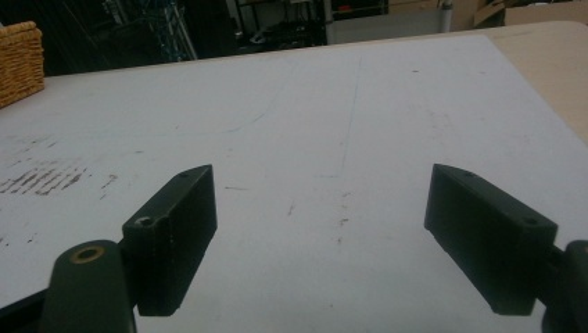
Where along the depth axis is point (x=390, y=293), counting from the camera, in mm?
About 109mm.
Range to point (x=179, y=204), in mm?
About 74mm.
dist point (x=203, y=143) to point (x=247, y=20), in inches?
About 128.3in.
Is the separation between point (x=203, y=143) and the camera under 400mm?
Yes.
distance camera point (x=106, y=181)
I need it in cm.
About 20.8cm.
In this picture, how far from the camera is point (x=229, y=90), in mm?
About 309mm.
